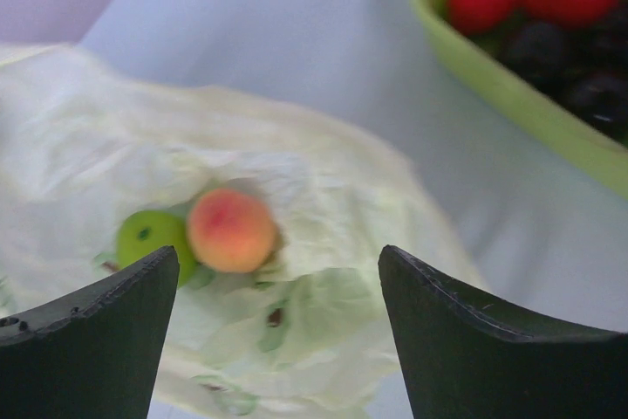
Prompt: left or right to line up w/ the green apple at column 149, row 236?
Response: left

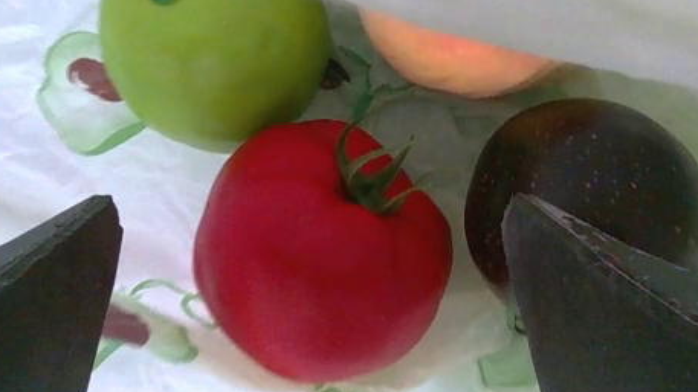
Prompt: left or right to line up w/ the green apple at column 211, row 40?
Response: left

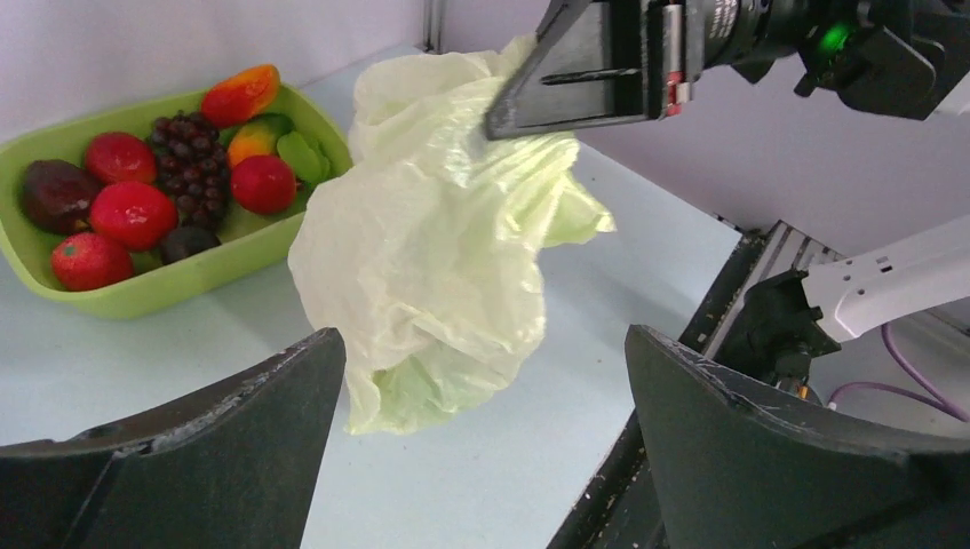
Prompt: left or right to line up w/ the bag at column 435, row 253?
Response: left

